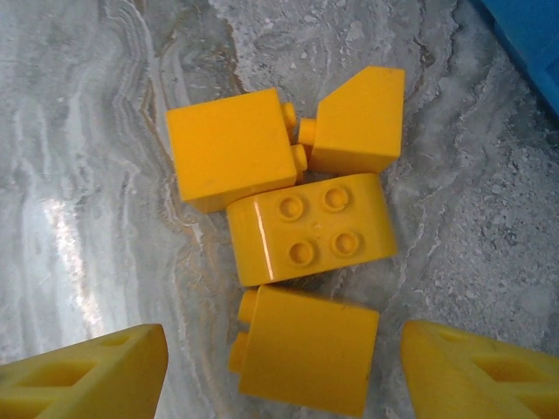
- Sweeping upward from the bottom border of the picture, would the orange lego located at column 315, row 227 be reached before the off-centre orange-yellow plastic brick located at column 303, row 353?
a. no
b. yes
- a.
- If pixels are streamed from the bottom row upward, does the off-centre orange-yellow plastic brick located at column 303, row 353 arrive after the orange lego located at column 315, row 227?
a. no
b. yes
- a.
